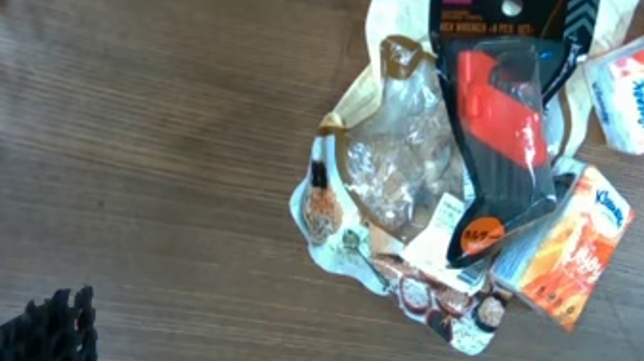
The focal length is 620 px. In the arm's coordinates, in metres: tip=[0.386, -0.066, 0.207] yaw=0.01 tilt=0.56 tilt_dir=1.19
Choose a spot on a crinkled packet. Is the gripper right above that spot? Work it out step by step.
Crinkled packet: pixel (383, 191)
Spot straight below the gripper: (282, 214)
Error right in the picture ≈ 0.044 m
Error up in the picture ≈ 0.013 m
Picture right, in the arm's axes = (cos(yaw), sin(yaw)) = (cos(0.01), sin(0.01)) = (1.000, 0.010)
Picture up, in the arm's axes = (-sin(yaw), cos(yaw)) = (-0.010, 1.000)
Move = error right × picture right + error up × picture up = 0.044 × (1.000, 0.010) + 0.013 × (-0.010, 1.000) = (0.044, 0.013) m
Goal = tip + move = (0.386, -0.066) + (0.044, 0.013) = (0.430, -0.053) m
Length of the move = √(0.044² + 0.013²) = 0.046 m
Lined up (within 0.02 m)? 0.046 ≥ 0.02, so no
